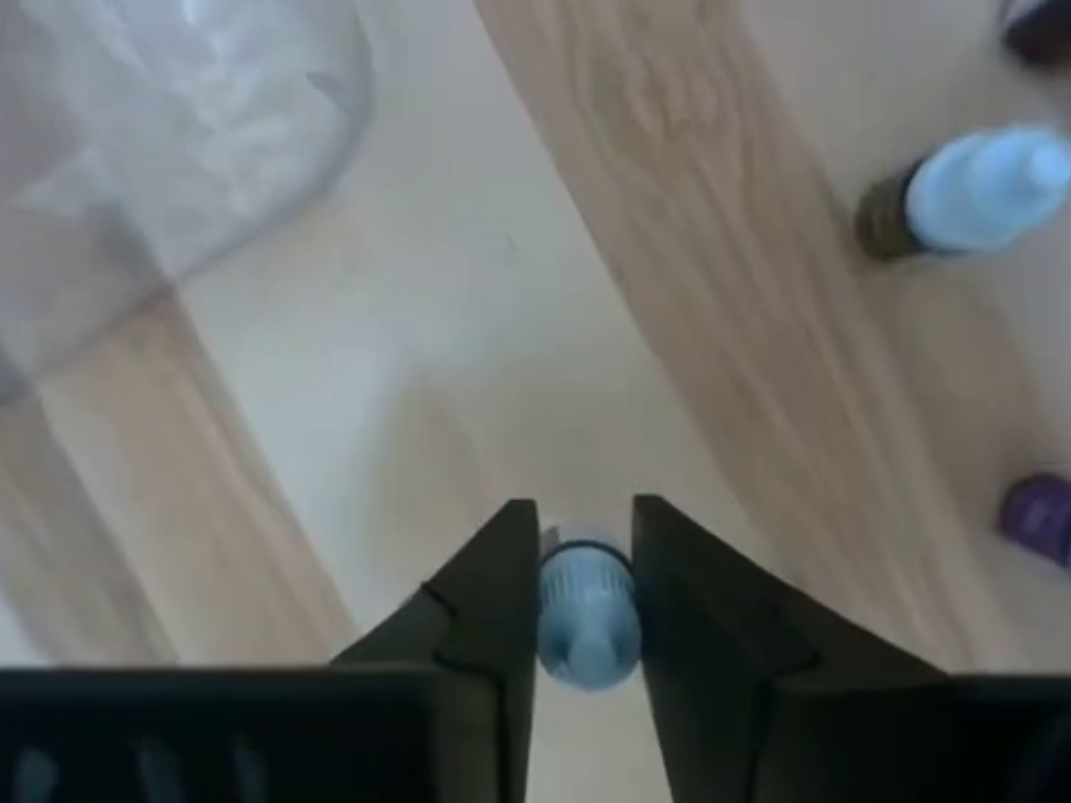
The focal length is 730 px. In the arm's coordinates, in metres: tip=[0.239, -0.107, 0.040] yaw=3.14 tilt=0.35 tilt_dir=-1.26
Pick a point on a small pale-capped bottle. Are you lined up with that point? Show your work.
Small pale-capped bottle: at (587, 625)
Going straight down, the gripper lands at: (592, 534)
Error right in the picture ~ 0.000 m
Error up in the picture ~ -0.007 m
Picture right, in the arm's axes = (cos(yaw), sin(yaw)) = (cos(3.14), sin(3.14)) = (-1.000, 0.002)
Picture up, in the arm's axes = (-sin(yaw), cos(yaw)) = (-0.002, -1.000)
Move = error right * picture right + error up * picture up = 0.000 * (-1.000, 0.002) + (-0.007) * (-0.002, -1.000) = (0.000, 0.007) m
Goal = tip + move = (0.239, -0.107) + (0.000, 0.007) = (0.239, -0.100) m
Distance to move = sqrt(0.000**2 + 0.007**2) = 0.007 m
Lined up (within 0.02 m)? 0.007 < 0.02, so yes
